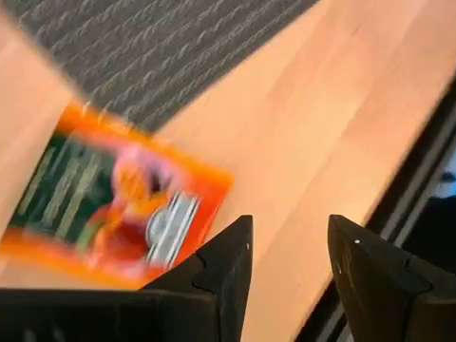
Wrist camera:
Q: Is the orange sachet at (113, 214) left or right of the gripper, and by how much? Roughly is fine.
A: Left: 7 cm.
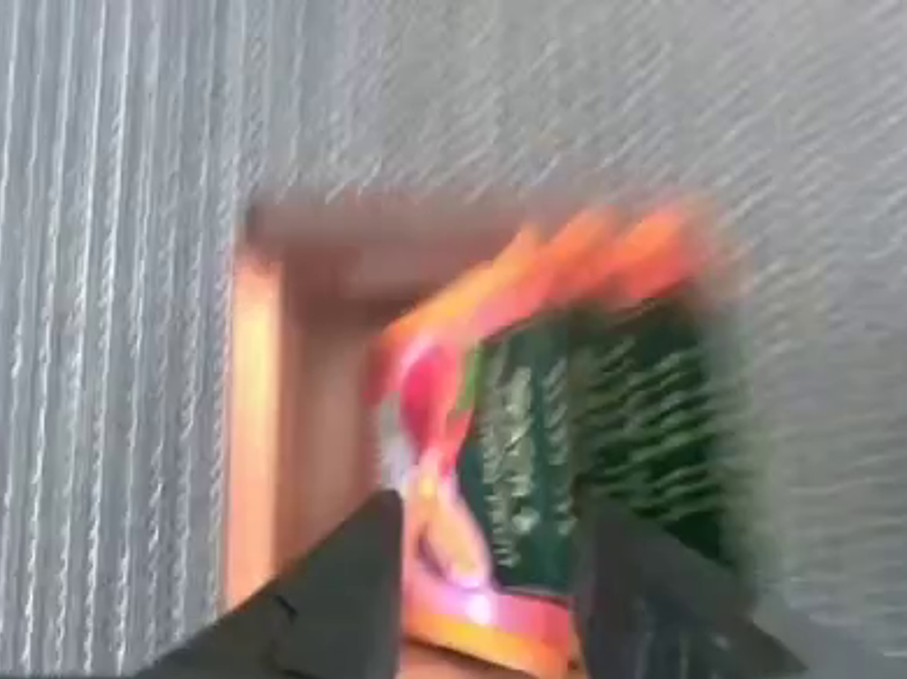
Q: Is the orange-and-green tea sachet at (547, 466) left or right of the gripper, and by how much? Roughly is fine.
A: Right: 1 cm.
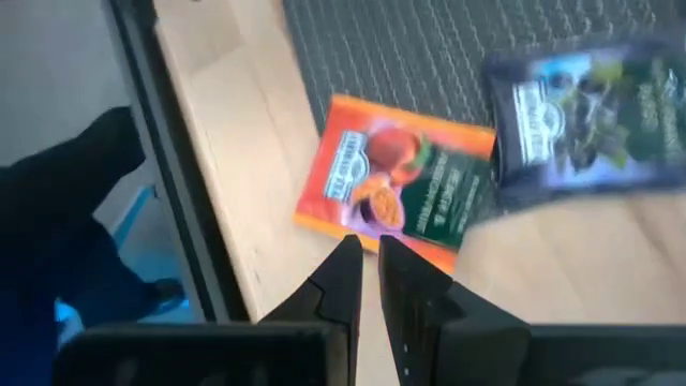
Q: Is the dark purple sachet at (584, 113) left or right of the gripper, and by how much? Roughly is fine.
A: Right: 9 cm.
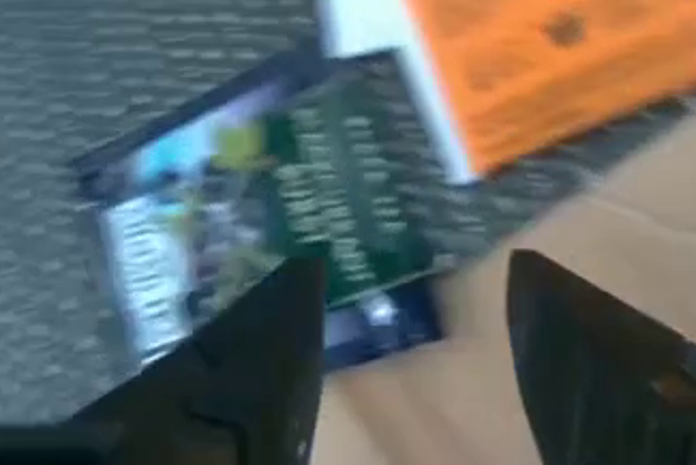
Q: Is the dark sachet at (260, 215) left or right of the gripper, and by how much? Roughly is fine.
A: Left: 3 cm.
